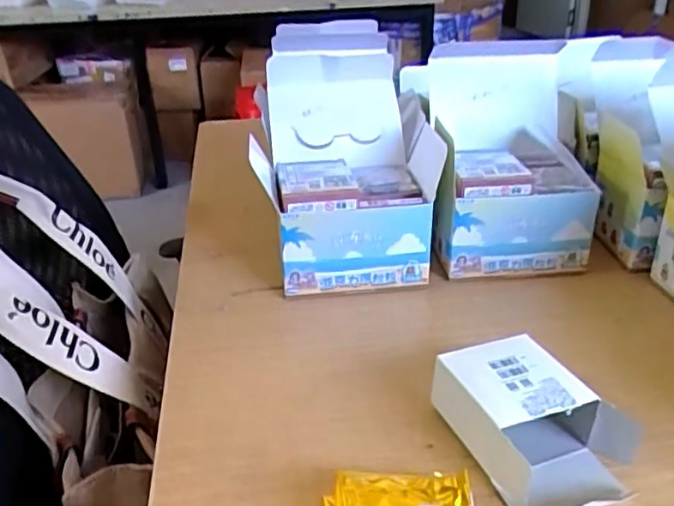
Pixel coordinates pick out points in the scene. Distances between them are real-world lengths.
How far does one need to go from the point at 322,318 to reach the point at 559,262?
0.236 metres

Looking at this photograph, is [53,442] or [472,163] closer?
[53,442]

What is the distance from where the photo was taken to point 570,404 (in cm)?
38.8

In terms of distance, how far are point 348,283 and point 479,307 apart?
125mm

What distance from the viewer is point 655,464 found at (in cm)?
39.9

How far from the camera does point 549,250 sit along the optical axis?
592 millimetres

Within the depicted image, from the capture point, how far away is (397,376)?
1.577 feet

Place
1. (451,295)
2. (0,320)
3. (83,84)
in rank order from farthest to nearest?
(83,84), (451,295), (0,320)

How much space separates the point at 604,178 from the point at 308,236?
0.336 m

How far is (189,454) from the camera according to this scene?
41.5 centimetres

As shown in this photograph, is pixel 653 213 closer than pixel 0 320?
No

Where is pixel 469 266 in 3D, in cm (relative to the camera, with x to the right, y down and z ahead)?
(12.8, 1.3, 60.3)

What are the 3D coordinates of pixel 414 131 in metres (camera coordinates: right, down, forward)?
(0.085, -0.134, 0.689)

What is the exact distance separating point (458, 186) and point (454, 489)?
0.287 m

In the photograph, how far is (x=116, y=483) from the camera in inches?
19.50

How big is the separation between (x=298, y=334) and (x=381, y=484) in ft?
0.638

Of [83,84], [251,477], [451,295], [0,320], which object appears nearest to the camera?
[251,477]

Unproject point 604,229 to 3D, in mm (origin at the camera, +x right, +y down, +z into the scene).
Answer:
(280, -25, 653)

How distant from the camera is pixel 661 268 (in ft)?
1.901

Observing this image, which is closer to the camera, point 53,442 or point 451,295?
point 53,442

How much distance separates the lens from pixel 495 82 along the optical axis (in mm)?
627

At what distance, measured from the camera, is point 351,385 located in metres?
0.475

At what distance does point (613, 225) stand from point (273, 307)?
361 mm
